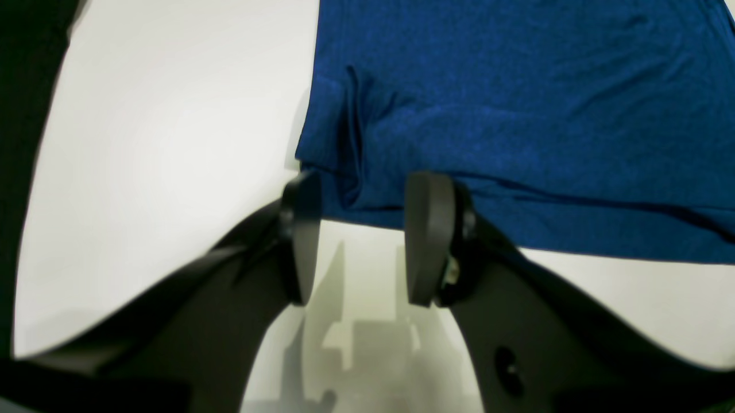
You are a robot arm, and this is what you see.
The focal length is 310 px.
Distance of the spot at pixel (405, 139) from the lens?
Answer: Around 0.206 meters
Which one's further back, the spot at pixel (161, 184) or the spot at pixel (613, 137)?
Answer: The spot at pixel (613, 137)
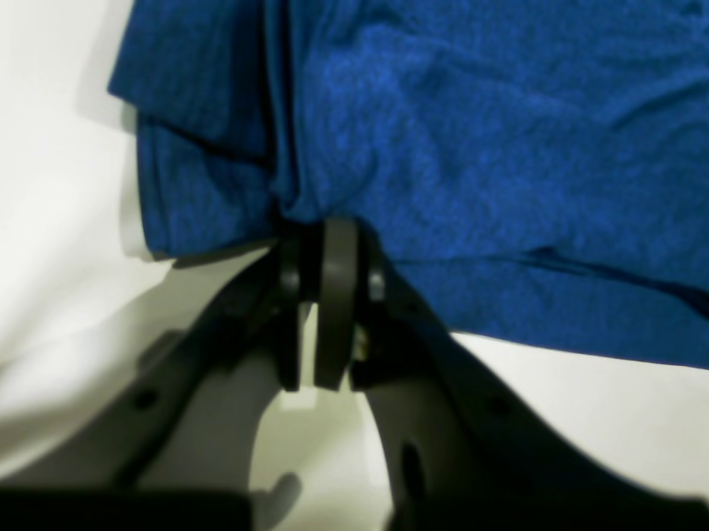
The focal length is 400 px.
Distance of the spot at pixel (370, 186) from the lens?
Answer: Around 0.128 meters
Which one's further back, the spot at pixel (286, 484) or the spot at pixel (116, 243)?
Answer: The spot at pixel (286, 484)
